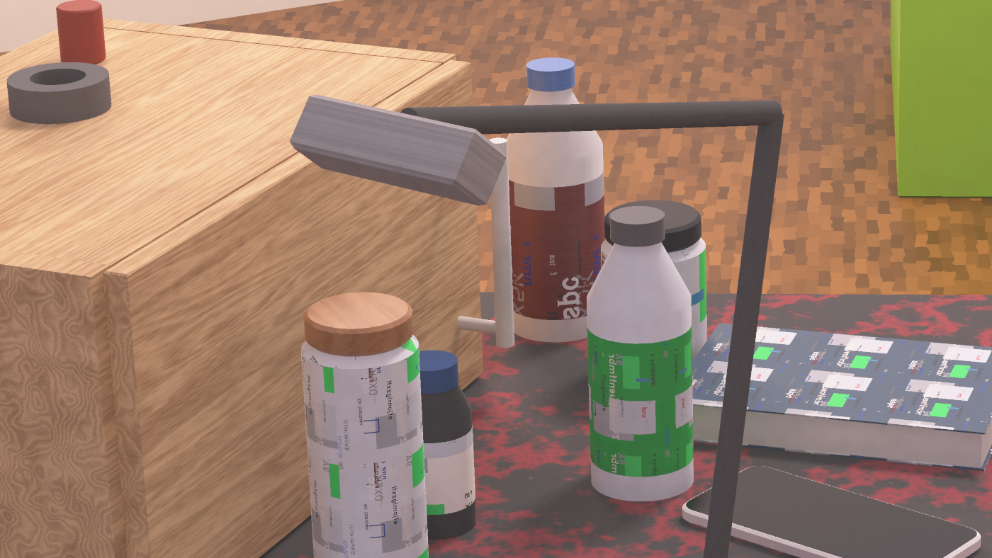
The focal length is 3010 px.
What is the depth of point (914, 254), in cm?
384.8
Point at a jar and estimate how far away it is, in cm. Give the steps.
Position in the image: (364, 428)
Edge pixels: (306, 429), (421, 423)
Size in pixels = √((421 − 306)² + (429 − 423)²) = 115 px
Physical size ≈ 5.9 cm
Depth = focal length × physical size ÷ size in pixels = 3010 × 5.9 ÷ 115 = 154.4 cm
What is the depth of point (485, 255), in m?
3.90
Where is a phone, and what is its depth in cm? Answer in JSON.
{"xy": [830, 521], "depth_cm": 161.3}
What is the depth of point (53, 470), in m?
1.50
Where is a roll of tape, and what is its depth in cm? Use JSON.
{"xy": [59, 93], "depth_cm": 167.8}
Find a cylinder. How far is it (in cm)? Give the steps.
Position in the image: (81, 32)
Edge pixels: (58, 34), (103, 30)
Size in pixels = √((103 − 58)² + (34 − 30)²) = 45 px
Physical size ≈ 2.7 cm
Depth = focal length × physical size ÷ size in pixels = 3010 × 2.7 ÷ 45 = 180.6 cm
